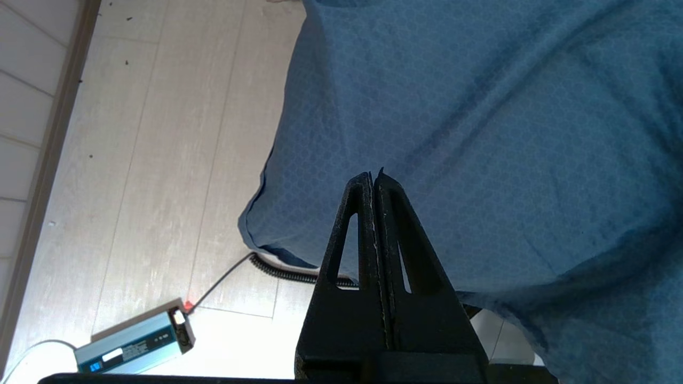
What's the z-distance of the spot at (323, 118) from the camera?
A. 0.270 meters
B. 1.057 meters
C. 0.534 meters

A.

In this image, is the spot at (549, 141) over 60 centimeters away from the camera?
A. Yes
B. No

B.

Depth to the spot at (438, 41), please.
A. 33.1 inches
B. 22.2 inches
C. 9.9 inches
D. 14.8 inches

C.

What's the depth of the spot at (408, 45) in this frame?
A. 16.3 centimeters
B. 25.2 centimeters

B.

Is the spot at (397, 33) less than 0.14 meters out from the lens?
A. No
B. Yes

A.

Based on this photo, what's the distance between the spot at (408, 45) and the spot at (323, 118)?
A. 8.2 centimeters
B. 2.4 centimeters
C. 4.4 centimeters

A.

